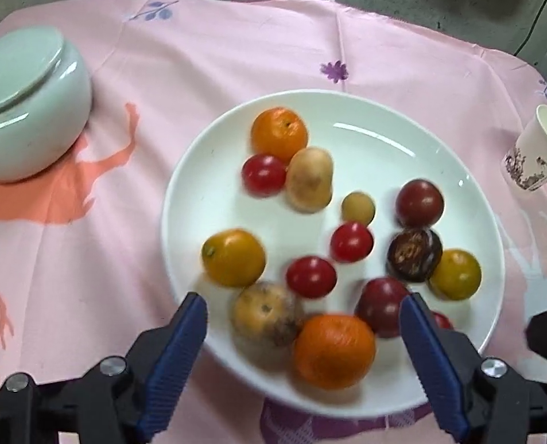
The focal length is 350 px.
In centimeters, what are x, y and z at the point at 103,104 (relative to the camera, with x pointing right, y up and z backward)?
(-15.6, 10.4, -28.0)

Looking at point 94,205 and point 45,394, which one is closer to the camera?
point 45,394

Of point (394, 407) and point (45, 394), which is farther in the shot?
point (394, 407)

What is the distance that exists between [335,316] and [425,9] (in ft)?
3.175

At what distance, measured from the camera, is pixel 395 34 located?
40.7 cm

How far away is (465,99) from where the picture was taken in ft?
1.184

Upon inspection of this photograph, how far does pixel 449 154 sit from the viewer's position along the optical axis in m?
0.284

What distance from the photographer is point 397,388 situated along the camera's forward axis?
19.6 centimetres

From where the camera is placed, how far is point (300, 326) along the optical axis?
193mm

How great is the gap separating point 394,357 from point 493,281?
0.100 meters

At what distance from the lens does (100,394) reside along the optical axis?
0.066 metres

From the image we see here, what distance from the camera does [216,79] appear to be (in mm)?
304

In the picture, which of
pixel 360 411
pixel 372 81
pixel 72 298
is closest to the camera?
pixel 360 411

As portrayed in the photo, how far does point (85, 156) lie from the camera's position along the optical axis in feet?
0.852

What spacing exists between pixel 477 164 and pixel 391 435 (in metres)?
0.276

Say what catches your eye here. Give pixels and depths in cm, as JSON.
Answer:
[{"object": "plate", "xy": [429, 146], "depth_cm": 29.1}]

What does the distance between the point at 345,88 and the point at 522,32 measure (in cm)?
96.9

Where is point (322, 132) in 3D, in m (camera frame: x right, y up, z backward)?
(0.042, 0.076, -0.293)
